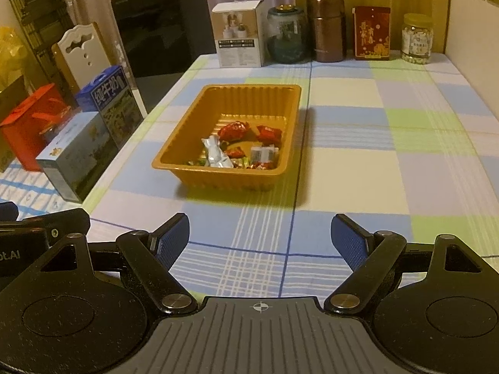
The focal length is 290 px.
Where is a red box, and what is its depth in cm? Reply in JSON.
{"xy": [42, 110], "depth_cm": 100.5}
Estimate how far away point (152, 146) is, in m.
0.592
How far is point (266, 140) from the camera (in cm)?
53.8
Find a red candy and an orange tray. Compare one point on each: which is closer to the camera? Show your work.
Red candy: pixel (234, 130), depth ≈ 55.5 cm
Orange tray: pixel (217, 106), depth ≈ 64.0 cm
Comparison: 55.5 < 64.0
Closer to the camera: red candy
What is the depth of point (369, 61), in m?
0.796
